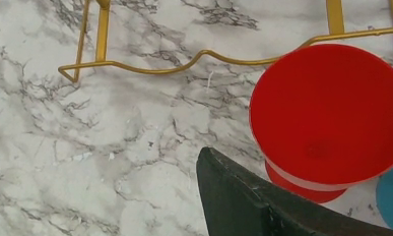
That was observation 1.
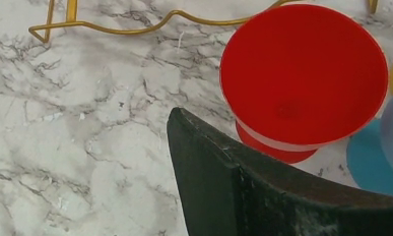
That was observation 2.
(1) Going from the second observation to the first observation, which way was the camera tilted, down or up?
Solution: up
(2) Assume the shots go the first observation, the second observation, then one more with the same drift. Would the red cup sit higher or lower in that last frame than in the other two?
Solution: higher
